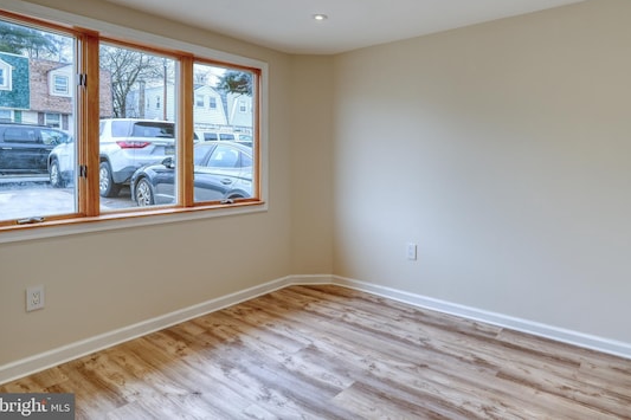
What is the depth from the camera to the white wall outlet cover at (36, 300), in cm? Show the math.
Edge pixels: (35, 286), (35, 310)
Physical size parallel to the image plane ≈ 14.6 cm
Size in pixels = 310 - 286 = 24 px
Focal length ≈ 380 px
Distance = focal length · physical size / size in pixels = 380 · 14.6 / 24 = 231.2 cm
